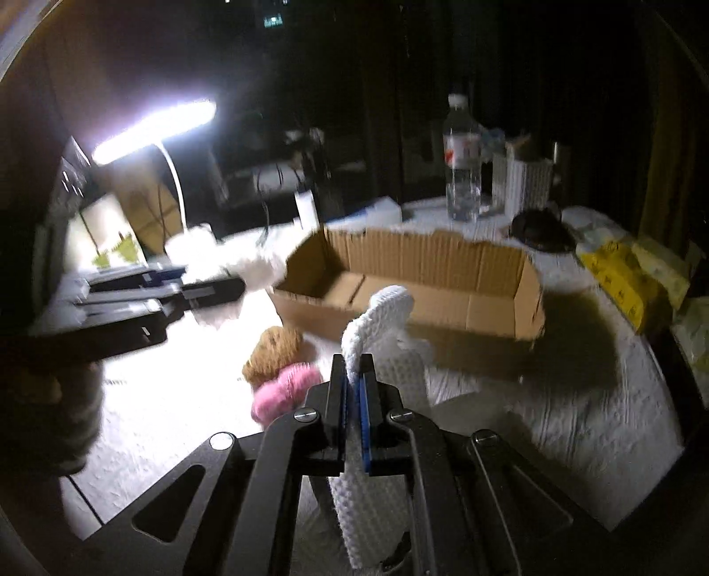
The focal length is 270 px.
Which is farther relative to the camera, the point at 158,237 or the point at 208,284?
the point at 158,237

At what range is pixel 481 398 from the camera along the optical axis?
20.7 centimetres

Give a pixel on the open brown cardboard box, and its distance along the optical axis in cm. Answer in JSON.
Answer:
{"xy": [426, 284], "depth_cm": 32.4}

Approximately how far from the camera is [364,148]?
0.498 m

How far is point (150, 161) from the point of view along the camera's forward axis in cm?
36.5

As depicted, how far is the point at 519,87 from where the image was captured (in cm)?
39.0

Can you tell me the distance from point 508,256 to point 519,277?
1.12 inches

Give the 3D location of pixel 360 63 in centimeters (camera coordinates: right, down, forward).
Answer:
(1.9, -42.3, 38.3)

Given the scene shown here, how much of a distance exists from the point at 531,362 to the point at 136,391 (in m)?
0.453

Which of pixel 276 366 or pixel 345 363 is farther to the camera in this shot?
pixel 276 366

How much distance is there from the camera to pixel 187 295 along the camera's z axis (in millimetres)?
126

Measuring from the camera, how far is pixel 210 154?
42.1cm

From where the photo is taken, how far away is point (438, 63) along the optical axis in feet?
1.242

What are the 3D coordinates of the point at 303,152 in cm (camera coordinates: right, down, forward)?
(-9.2, -26.3, 47.5)

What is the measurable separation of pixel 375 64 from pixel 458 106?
191 millimetres

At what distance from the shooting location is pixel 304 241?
0.322 m

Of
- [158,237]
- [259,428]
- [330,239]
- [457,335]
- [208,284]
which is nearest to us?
[208,284]

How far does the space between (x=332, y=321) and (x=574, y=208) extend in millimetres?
501

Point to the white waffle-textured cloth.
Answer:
[381,328]
